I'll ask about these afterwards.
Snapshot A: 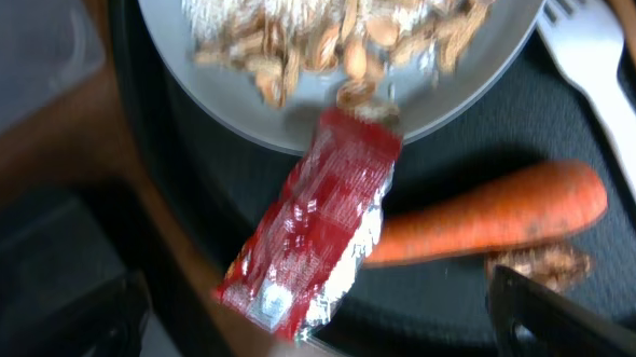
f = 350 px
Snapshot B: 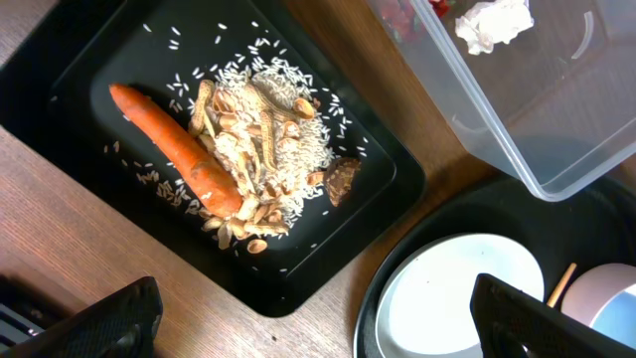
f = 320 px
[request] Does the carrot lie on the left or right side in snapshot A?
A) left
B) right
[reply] B) right
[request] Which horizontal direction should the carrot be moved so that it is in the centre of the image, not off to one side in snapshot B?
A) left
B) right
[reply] B) right
